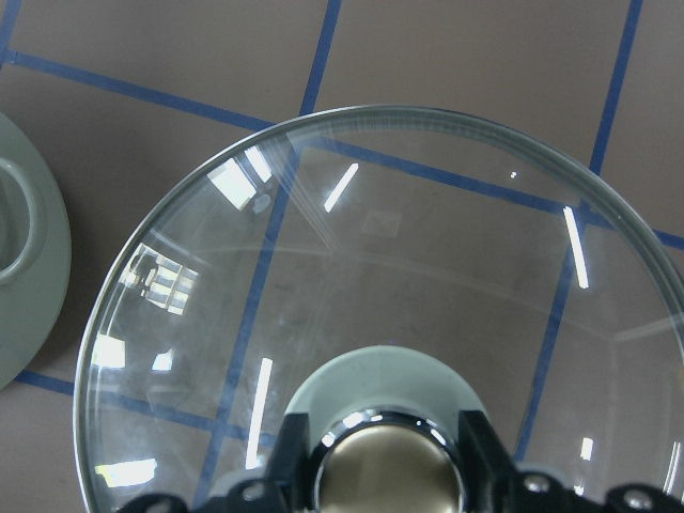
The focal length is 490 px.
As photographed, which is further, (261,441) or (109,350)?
(261,441)

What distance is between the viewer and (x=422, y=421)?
0.14m

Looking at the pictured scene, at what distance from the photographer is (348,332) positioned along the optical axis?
0.36 metres

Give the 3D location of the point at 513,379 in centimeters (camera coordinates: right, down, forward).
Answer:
(13.4, 10.3, 40.0)

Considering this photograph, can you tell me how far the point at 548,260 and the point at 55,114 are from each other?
1.311 ft

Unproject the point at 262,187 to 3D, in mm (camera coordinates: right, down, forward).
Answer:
(-42, -32, 243)

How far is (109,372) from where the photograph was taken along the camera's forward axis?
21.7 centimetres

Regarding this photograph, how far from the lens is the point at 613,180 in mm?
399

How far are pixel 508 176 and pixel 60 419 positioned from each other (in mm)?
397

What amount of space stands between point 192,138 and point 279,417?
221mm

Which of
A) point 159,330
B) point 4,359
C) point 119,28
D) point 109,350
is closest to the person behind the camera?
point 109,350

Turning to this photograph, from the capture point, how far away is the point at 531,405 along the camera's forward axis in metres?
0.40

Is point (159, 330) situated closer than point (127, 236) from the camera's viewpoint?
Yes

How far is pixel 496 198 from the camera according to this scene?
386 millimetres

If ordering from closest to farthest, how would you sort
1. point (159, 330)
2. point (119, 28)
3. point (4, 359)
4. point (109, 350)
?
point (109, 350)
point (159, 330)
point (4, 359)
point (119, 28)

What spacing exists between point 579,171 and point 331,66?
0.24 metres

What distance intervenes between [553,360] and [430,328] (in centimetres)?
10.7

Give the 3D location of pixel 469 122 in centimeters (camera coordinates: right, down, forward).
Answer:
(5.1, -5.5, 20.9)

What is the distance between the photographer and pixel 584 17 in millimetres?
396

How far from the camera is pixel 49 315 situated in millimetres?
346

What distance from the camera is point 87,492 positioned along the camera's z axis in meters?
0.20

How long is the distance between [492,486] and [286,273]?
0.835 ft
